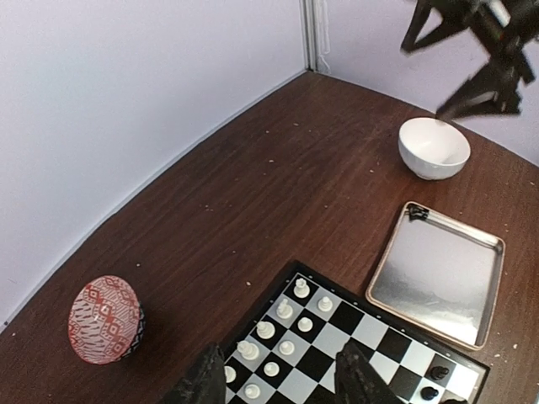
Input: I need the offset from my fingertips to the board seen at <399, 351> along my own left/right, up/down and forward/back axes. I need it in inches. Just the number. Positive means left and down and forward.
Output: (-5.2, 6.4, 4.6)
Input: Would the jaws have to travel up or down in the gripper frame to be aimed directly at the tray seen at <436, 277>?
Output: down
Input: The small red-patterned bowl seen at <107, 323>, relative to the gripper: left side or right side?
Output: left
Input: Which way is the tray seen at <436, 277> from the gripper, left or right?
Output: right
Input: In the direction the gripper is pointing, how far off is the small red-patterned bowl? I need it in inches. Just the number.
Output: 6.6
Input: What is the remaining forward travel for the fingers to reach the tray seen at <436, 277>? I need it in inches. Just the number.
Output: 7.8
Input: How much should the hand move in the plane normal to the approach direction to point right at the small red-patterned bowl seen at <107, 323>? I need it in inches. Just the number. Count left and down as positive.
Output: (9.4, 7.6)
